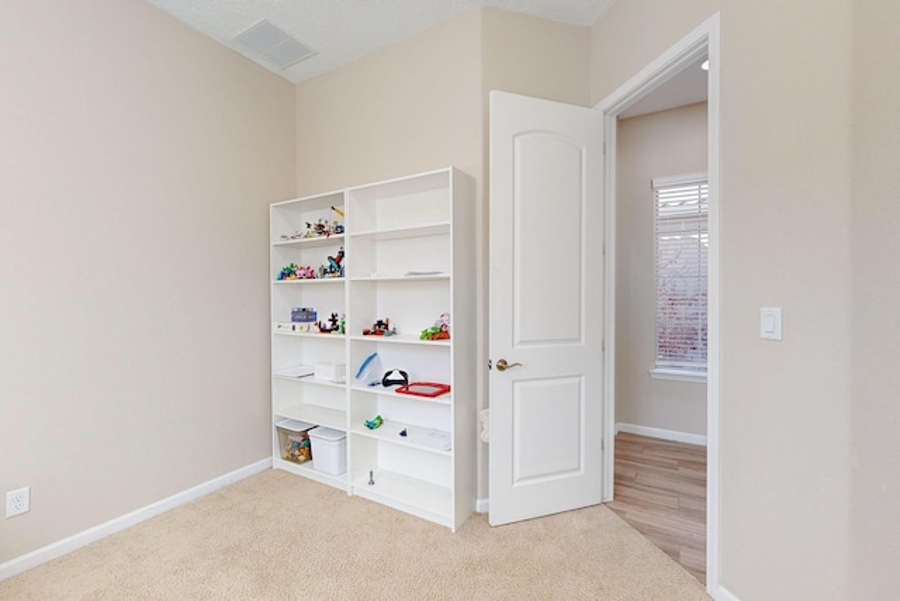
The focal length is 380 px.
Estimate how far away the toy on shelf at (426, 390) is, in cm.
226.8
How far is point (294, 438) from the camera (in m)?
2.781
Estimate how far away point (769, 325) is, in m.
1.329
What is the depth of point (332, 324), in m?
2.666
